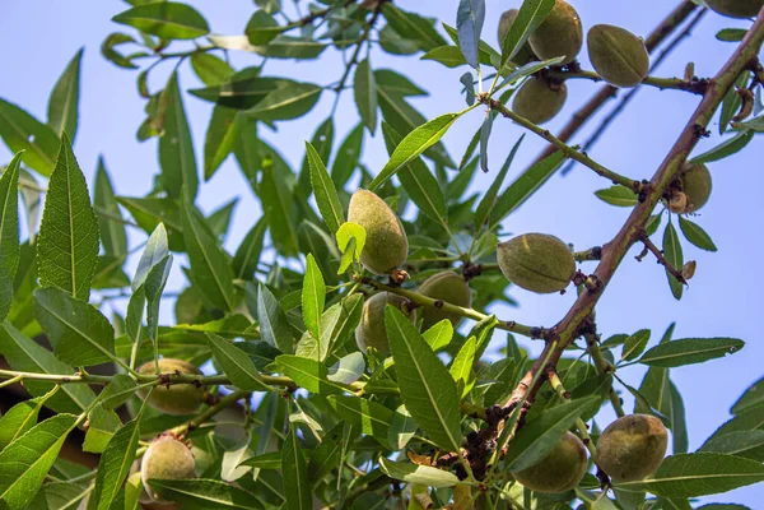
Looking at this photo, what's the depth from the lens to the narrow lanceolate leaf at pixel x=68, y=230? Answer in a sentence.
The camera is separated from the narrow lanceolate leaf at pixel x=68, y=230 by 52.0 centimetres.
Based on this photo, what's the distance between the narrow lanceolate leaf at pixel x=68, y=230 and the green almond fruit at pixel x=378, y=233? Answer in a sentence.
The green almond fruit at pixel x=378, y=233 lies at a distance from the narrow lanceolate leaf at pixel x=68, y=230 of about 12.8 centimetres.
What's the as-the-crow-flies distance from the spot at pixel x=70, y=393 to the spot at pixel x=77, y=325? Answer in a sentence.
Going straight from the spot at pixel x=70, y=393 to the spot at pixel x=77, y=325 covers 10.1 centimetres.
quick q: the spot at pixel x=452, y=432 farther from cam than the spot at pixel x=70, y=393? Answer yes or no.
no
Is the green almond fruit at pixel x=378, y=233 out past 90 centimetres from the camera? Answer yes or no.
no
